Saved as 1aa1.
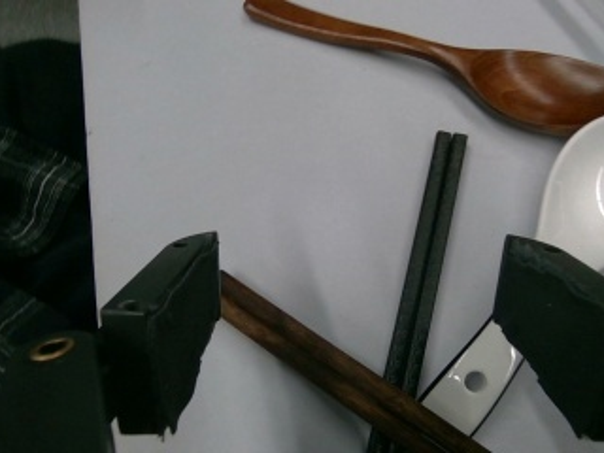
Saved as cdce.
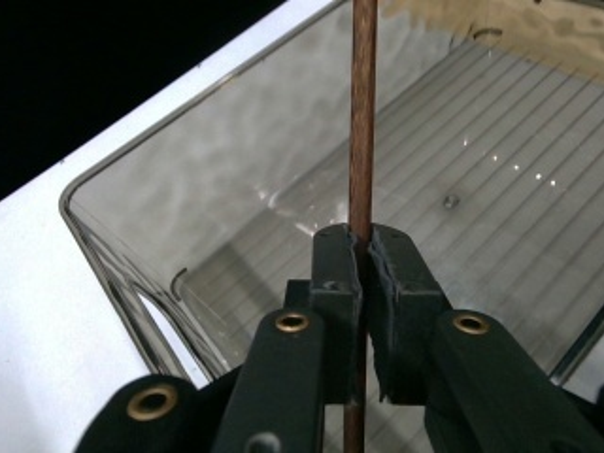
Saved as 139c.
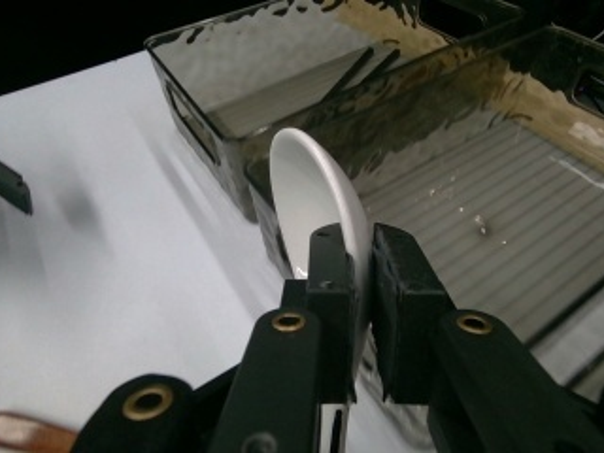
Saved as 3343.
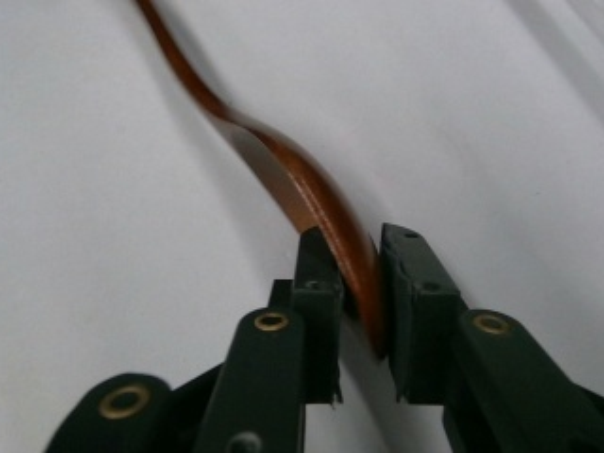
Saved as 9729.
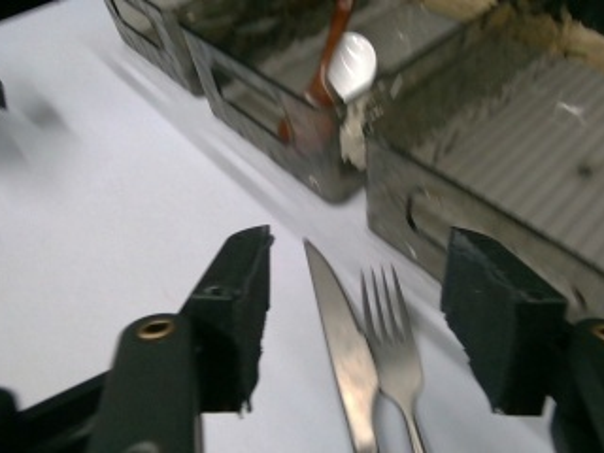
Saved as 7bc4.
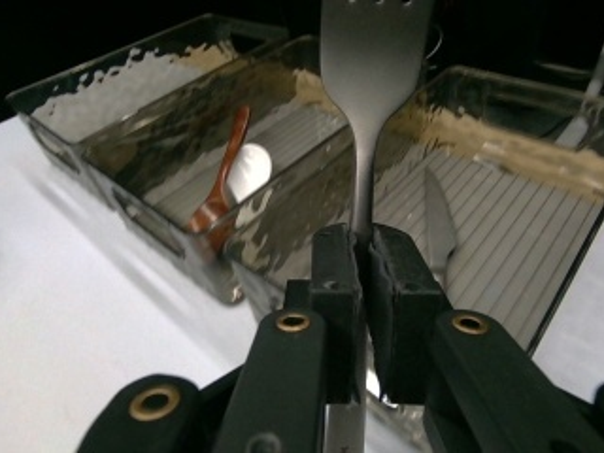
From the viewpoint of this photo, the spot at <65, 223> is 38.7 cm away.
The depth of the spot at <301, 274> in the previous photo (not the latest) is 23.5 cm.
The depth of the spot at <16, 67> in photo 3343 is 15.3 cm.
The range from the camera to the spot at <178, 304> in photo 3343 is 11.4 cm.
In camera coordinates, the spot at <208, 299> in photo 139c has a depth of 25.6 cm.
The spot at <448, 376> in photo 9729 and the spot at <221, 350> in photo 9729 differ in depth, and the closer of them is the spot at <221, 350> in photo 9729.
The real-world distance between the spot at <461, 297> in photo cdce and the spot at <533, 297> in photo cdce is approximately 2.8 cm.
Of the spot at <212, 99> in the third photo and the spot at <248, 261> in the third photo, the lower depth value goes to the spot at <248, 261> in the third photo.
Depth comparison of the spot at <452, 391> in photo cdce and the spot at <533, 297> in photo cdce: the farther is the spot at <533, 297> in photo cdce.
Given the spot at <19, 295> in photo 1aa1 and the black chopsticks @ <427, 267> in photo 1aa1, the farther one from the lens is the spot at <19, 295> in photo 1aa1.
